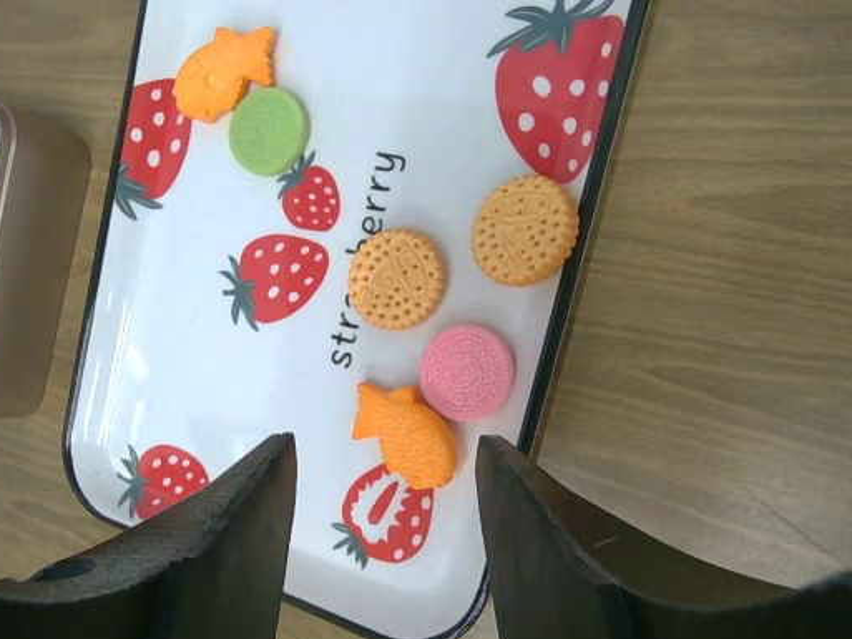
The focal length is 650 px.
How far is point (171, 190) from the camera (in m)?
0.364
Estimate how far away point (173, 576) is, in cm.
7.4
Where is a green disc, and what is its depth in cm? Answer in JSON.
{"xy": [269, 120], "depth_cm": 33.1}
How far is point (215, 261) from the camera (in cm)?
35.4
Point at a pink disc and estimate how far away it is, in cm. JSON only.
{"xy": [465, 369], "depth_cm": 29.3}
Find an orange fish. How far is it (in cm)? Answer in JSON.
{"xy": [417, 443], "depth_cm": 29.4}
